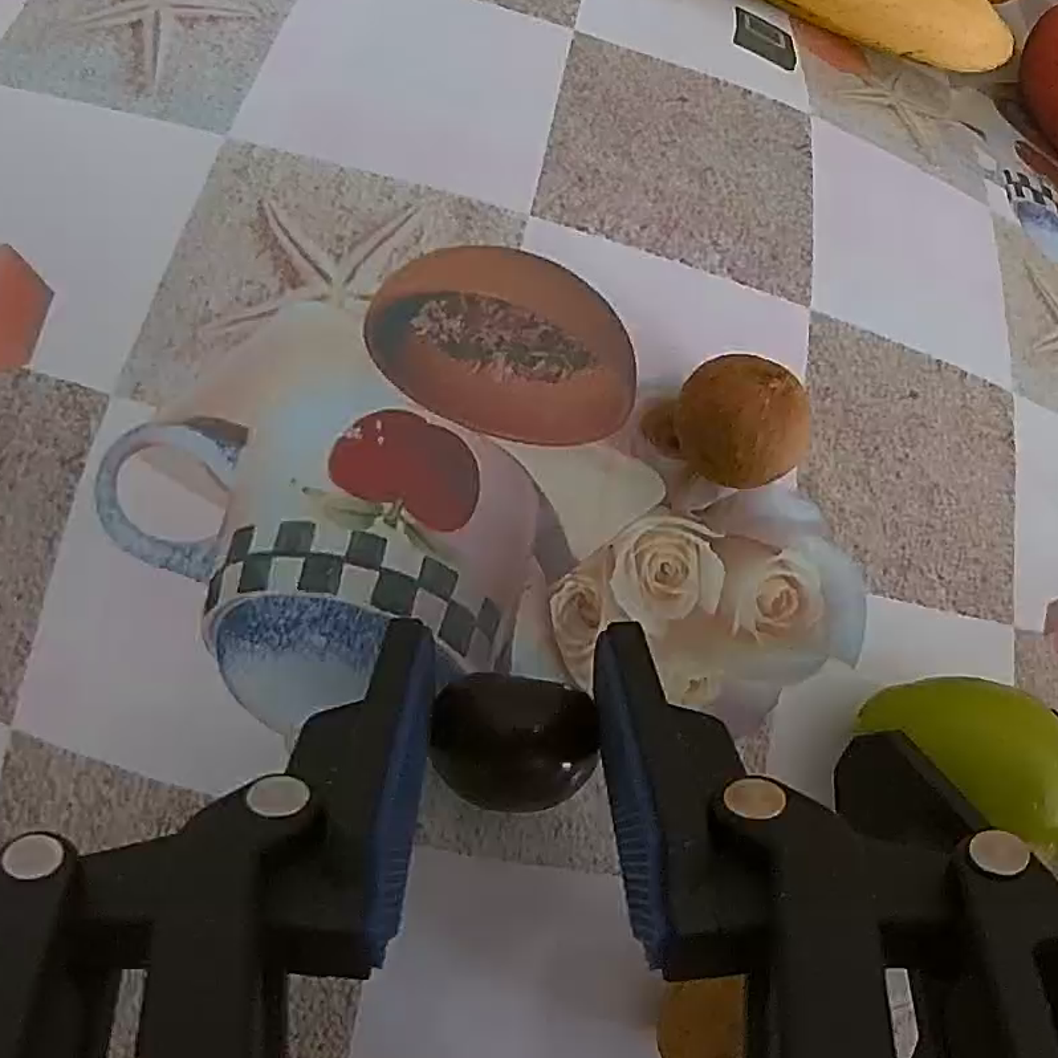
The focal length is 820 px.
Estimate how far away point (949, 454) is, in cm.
17.3
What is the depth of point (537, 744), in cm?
11.2
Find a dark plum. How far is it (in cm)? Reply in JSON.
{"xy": [515, 743], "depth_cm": 11.1}
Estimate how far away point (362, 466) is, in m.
0.142
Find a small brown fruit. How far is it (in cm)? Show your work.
Position in the image: (744, 420)
Edges: (676, 444), (808, 396)
Size in pixels = √((808 − 676)² + (444 − 396)²) = 140 px
Real size ≈ 2.6 cm
Depth = focal length × real size / size in pixels = 820 × 2.6 / 140 = 15.2 cm
